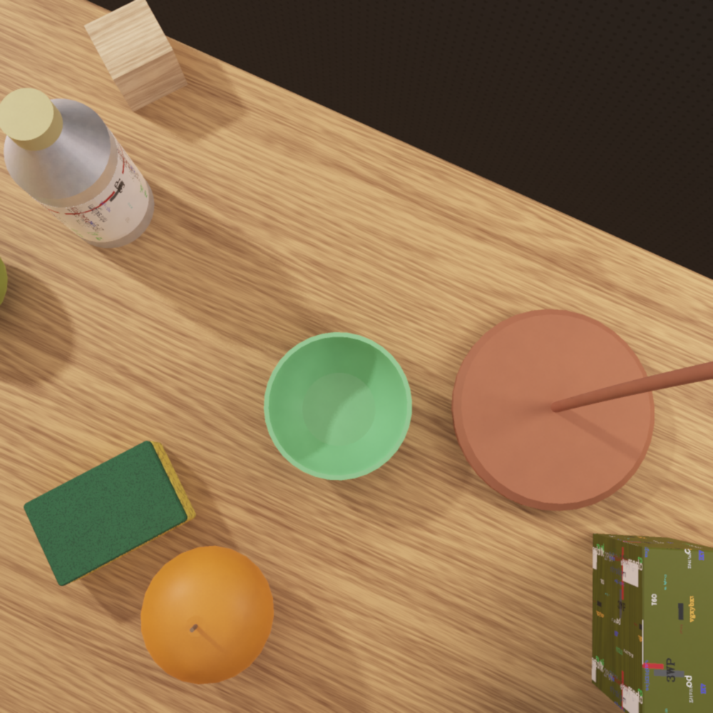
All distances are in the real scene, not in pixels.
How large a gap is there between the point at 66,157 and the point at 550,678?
444mm

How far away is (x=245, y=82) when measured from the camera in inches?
21.51

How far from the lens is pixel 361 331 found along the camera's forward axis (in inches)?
20.43

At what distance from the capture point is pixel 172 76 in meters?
0.528

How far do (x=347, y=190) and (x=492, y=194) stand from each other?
0.347 feet

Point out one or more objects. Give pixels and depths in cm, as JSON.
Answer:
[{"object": "bowl", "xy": [337, 406], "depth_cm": 50.7}, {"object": "sponge", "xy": [108, 511], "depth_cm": 46.8}]

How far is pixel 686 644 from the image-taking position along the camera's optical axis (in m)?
0.406

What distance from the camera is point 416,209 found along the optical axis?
0.533m

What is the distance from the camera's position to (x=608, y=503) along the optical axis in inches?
19.78

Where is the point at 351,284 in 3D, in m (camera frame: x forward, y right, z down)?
(0.524, -0.003, -0.051)

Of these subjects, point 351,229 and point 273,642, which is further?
point 351,229

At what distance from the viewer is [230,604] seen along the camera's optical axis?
42.4 cm

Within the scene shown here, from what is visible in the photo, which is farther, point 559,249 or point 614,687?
point 559,249

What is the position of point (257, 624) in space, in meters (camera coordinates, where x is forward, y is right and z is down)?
(0.431, -0.059, 0.158)

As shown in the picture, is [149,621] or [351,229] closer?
[149,621]

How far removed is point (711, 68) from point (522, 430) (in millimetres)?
539

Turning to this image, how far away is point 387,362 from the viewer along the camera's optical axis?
0.486 meters

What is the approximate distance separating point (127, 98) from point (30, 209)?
107 millimetres
